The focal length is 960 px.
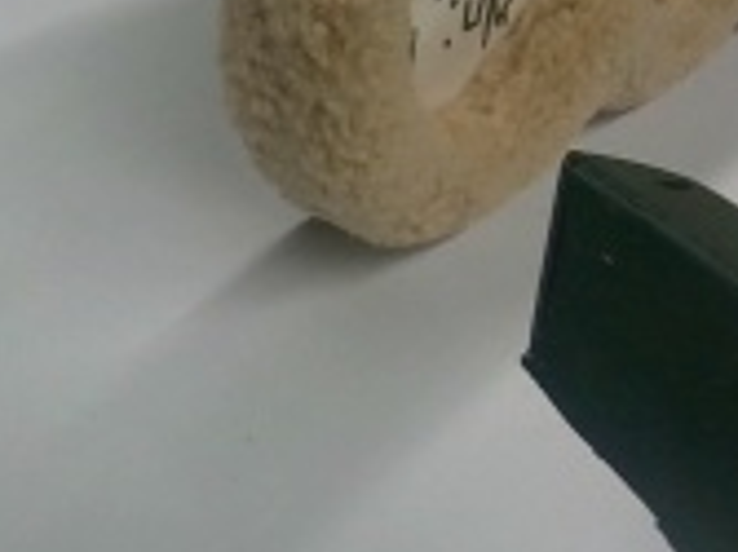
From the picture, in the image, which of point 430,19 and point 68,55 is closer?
point 430,19

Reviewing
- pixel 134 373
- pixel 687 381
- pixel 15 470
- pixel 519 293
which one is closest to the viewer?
pixel 687 381

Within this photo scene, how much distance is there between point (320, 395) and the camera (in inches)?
7.23

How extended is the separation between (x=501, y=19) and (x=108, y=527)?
137mm

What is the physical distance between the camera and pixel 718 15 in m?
0.276

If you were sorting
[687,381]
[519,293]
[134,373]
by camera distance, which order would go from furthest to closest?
[519,293] → [134,373] → [687,381]

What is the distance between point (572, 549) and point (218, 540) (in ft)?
0.211

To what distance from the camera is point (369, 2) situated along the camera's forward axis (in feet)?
0.486

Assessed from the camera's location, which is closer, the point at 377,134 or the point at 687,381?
the point at 687,381

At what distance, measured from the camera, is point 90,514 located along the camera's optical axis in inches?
5.96

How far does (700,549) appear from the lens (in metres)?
0.096

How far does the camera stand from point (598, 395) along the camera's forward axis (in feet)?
0.348

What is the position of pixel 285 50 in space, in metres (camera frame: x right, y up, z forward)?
(-0.014, 0.036, 0.153)

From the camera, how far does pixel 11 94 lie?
0.208m

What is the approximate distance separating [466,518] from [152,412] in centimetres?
5.8

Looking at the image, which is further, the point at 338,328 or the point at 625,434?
the point at 338,328

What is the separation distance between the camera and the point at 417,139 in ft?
0.591

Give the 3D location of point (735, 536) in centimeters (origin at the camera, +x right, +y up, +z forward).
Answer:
(3.0, -2.2, 9.1)

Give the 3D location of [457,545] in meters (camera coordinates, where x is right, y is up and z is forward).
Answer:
(0.014, -0.046, 0.173)

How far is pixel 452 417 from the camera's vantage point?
19.1 centimetres

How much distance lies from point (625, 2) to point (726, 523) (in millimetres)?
170

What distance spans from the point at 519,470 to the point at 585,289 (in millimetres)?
89
